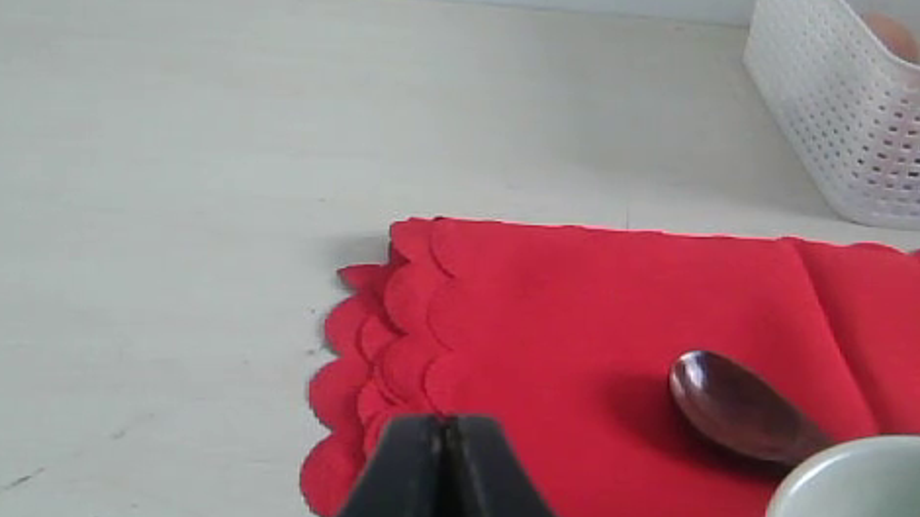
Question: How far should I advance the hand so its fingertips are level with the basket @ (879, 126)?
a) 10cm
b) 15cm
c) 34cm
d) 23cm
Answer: c

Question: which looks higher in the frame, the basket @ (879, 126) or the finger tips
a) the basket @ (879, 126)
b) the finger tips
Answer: a

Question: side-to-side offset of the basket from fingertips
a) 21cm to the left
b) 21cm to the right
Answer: b

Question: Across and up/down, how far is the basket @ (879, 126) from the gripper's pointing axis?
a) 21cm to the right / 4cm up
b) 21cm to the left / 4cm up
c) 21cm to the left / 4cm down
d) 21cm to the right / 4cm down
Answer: d

